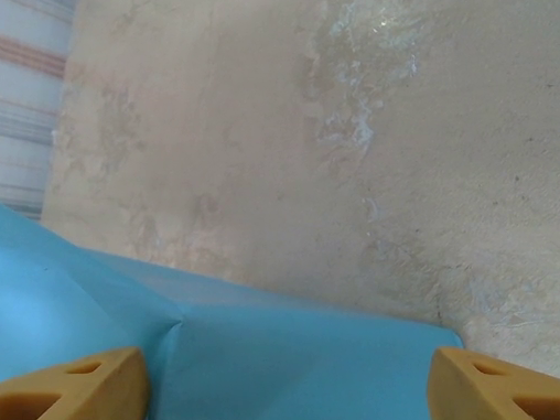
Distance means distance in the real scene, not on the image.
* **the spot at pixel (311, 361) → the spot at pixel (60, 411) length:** 71mm
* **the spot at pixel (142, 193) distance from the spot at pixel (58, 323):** 329mm
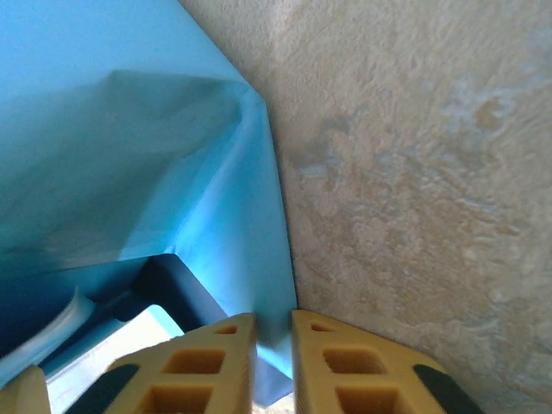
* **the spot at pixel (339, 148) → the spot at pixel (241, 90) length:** 21mm
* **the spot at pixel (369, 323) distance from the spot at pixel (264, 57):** 59mm
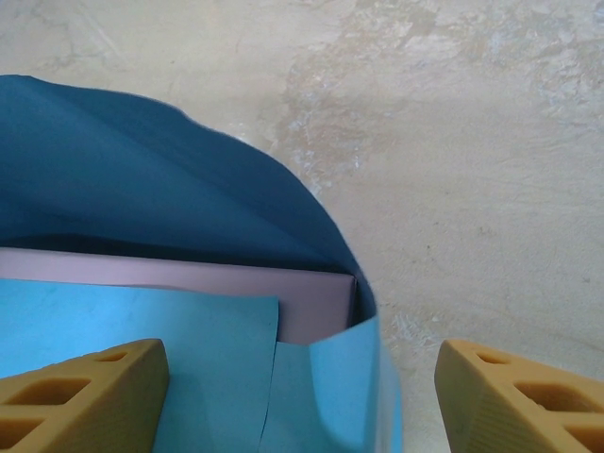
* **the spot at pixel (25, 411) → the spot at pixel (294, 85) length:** 303mm
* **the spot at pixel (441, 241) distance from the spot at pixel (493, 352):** 161mm
